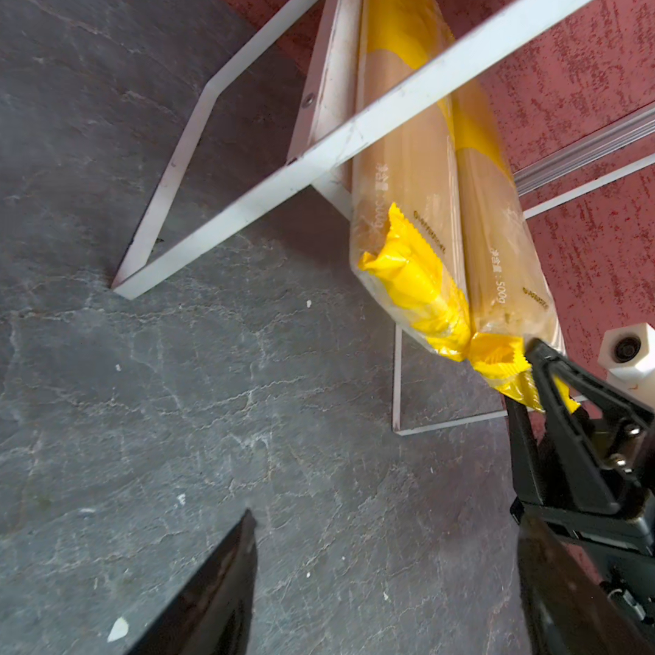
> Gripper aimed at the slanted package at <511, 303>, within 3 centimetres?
nope
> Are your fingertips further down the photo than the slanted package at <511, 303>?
yep
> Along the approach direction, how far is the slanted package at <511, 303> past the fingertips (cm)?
11.5 centimetres
